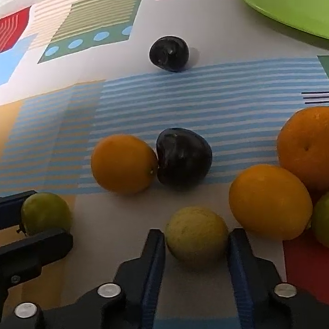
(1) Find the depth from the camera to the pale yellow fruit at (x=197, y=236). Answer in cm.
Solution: The depth is 10.9 centimeters.
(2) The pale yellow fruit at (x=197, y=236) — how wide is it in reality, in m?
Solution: Roughly 0.027 meters.
